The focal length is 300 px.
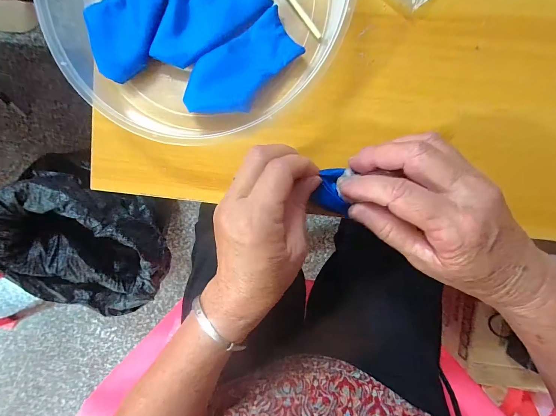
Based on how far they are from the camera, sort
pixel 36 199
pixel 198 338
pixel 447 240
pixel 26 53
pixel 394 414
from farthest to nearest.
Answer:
pixel 26 53 > pixel 36 199 > pixel 394 414 > pixel 198 338 > pixel 447 240

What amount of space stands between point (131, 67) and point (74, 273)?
48.4 centimetres

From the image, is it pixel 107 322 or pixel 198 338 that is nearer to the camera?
pixel 198 338

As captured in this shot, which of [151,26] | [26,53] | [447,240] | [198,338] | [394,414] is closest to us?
[447,240]

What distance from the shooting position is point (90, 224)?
0.490m

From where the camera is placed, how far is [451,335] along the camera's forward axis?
0.572 m

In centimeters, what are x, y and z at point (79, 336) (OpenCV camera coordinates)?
(-59.0, 38.3, 83.2)

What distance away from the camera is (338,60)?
248 mm

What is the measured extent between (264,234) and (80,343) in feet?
3.133

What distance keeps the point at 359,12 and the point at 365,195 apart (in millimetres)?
150

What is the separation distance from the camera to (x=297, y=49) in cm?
24.2

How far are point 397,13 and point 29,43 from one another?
0.944 m

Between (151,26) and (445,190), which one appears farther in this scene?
(151,26)

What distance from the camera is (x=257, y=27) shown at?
242 mm

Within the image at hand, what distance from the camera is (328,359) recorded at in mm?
340

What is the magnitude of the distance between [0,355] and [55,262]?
24.54 inches

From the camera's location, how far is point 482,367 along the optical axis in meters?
0.504

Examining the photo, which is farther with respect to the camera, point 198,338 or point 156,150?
point 156,150

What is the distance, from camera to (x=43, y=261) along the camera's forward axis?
54.6 centimetres

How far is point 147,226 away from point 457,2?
1.796ft

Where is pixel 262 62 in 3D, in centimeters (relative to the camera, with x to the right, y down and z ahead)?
(-1.3, -11.6, 24.2)

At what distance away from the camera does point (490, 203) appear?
178mm

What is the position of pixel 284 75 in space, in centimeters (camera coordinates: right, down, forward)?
(0.5, -11.0, 25.3)
